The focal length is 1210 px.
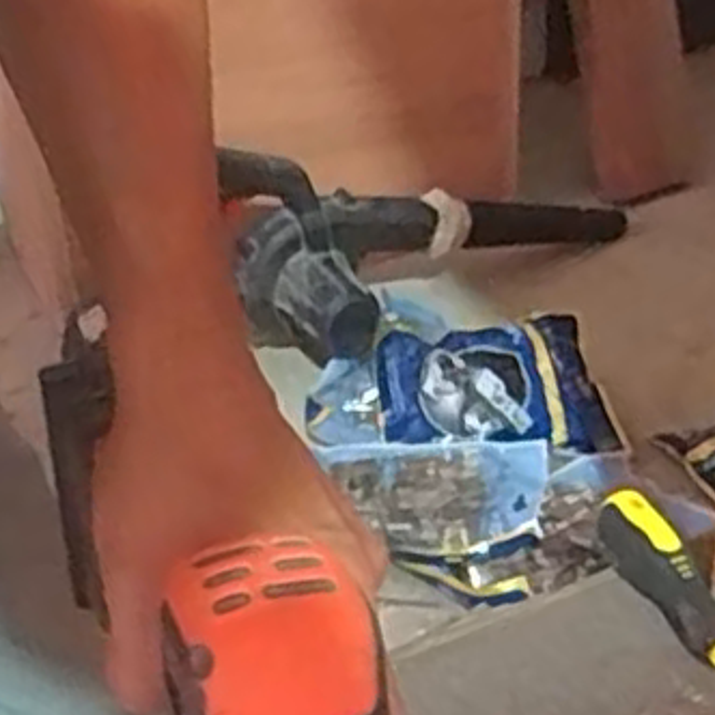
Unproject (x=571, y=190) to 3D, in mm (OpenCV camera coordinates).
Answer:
(208, -162, 1217)

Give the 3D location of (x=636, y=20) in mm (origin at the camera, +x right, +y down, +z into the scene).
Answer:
(260, -316, 1186)

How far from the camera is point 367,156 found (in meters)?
1.091

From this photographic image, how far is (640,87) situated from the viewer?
3.908 feet

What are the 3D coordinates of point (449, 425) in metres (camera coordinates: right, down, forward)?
(0.066, 0.049, 0.881)

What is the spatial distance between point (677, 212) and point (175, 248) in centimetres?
90.1

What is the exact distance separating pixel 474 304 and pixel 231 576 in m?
0.822

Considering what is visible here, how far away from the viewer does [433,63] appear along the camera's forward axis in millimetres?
1084

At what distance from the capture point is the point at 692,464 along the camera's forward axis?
0.859 meters

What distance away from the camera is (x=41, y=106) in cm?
39.4

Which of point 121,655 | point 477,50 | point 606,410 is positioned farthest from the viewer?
point 477,50

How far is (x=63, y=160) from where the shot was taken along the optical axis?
388 millimetres

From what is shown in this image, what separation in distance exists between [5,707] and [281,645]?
0.379m

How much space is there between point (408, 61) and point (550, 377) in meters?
0.338

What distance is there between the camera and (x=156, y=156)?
367mm

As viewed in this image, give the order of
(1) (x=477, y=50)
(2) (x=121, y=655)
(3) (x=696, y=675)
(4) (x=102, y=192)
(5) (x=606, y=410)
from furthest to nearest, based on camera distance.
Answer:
(1) (x=477, y=50)
(5) (x=606, y=410)
(3) (x=696, y=675)
(4) (x=102, y=192)
(2) (x=121, y=655)

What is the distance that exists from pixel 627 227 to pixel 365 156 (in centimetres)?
26.4

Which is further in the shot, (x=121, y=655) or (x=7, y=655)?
(x=7, y=655)

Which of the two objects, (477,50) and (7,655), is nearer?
(7,655)

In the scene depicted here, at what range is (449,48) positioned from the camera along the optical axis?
108.3cm

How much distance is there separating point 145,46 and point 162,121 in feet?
0.085

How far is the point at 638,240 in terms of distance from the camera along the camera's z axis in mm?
1156

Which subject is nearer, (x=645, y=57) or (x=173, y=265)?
(x=173, y=265)
